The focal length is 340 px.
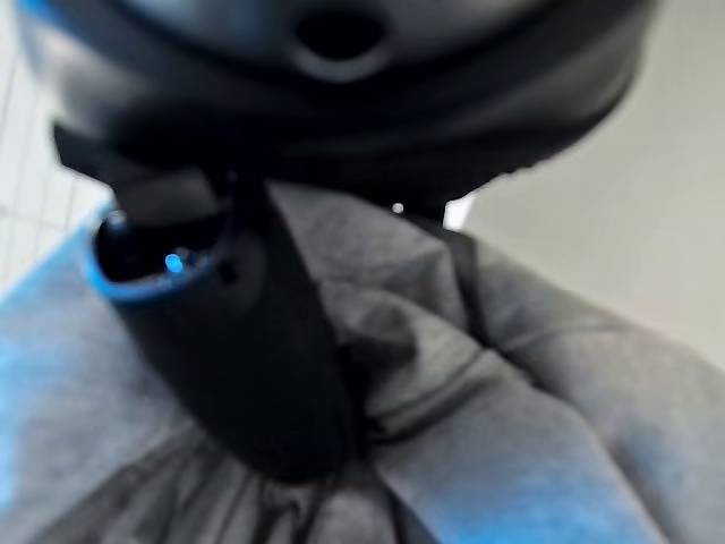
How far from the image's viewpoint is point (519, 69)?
5.0 cm

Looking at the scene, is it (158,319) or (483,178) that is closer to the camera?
(158,319)

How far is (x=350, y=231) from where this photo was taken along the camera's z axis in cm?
6.9

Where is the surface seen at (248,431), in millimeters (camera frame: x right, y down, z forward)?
(-20, 27, 62)

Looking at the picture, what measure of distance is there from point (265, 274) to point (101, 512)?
0.045 m

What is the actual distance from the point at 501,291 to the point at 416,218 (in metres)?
0.027

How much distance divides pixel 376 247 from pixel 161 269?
1.52 inches

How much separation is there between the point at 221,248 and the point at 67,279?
3.1cm

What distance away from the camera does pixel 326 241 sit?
6.9 centimetres

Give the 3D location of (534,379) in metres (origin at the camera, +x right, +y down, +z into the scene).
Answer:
(0.033, 0.018, 0.066)

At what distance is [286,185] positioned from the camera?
0.220 feet

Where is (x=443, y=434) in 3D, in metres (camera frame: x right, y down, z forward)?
(0.015, 0.028, 0.063)

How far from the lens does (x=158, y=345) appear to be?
0.053 m

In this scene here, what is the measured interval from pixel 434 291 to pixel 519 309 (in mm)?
18

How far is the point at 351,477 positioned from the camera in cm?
6.9

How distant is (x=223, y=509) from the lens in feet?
0.204

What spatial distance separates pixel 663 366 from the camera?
6.0 centimetres

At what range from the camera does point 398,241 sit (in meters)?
0.070

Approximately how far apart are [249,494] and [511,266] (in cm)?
7.1
